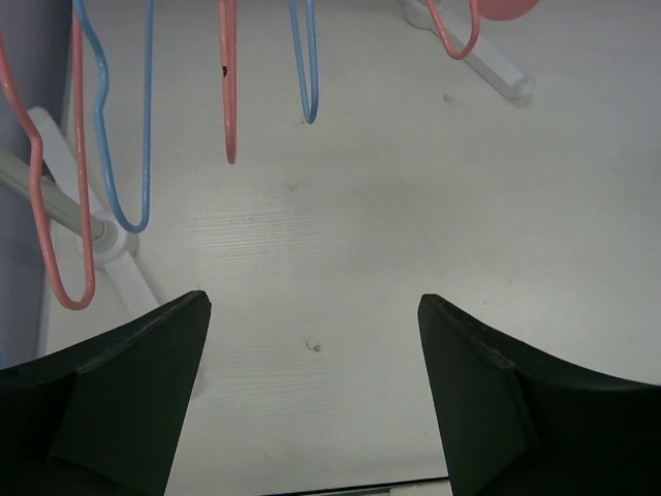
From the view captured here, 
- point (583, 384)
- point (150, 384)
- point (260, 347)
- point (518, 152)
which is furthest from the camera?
point (518, 152)

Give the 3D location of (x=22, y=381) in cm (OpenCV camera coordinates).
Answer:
(-5.2, 2.2, 6.8)

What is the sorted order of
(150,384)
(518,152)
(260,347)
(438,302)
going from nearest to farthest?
(150,384)
(438,302)
(260,347)
(518,152)

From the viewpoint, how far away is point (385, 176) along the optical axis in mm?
484

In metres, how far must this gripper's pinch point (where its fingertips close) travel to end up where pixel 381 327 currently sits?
0.304

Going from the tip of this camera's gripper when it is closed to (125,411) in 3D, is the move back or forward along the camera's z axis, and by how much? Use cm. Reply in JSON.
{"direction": "back", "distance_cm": 5.9}

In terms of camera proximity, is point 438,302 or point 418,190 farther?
point 418,190

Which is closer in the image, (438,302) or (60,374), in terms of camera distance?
(60,374)

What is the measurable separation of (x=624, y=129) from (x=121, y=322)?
2.131ft

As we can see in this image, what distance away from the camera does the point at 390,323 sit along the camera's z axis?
441mm

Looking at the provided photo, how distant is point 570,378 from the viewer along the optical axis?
0.229 feet

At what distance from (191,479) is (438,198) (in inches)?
15.83

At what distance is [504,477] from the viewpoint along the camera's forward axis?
79 mm

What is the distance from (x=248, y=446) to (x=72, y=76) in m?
0.494

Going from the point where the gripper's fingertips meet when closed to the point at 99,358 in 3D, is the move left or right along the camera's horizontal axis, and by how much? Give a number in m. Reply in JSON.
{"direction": "left", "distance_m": 0.043}

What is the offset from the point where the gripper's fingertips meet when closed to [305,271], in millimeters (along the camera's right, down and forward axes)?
(-18, 2, 303)

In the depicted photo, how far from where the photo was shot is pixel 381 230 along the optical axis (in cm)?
46.7

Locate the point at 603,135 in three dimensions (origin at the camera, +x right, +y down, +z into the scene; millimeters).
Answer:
(353, -151, 508)

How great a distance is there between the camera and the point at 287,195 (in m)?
0.474

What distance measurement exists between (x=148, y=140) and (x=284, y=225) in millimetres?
196

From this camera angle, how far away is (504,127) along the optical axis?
0.505 metres

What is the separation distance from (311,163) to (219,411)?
0.294m

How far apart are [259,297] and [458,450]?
0.355m

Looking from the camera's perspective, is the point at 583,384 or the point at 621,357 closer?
the point at 583,384

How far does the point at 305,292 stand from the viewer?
0.446 meters

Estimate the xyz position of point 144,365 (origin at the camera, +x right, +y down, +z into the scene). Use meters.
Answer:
(-0.045, 0.027, 0.099)

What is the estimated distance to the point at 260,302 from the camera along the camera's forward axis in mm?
442
